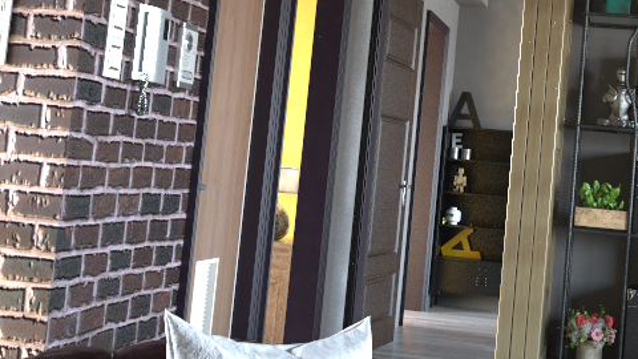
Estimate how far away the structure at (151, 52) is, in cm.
401.8
